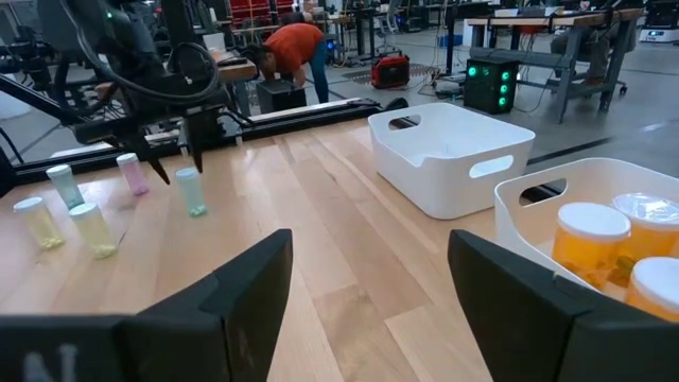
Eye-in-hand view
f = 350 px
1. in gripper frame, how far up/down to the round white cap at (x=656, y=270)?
down 7cm
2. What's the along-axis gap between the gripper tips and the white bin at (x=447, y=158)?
~24cm
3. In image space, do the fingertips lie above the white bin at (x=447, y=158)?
no
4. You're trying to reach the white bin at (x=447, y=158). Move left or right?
right
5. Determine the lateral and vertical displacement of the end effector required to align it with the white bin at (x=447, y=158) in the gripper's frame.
right 10cm; down 4cm
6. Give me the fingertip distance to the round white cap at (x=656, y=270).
~22cm
